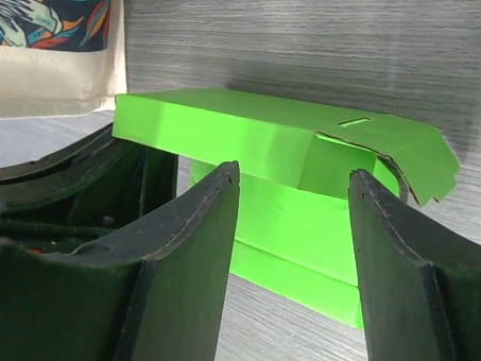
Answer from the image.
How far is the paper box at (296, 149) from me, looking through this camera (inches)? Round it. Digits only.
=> 6
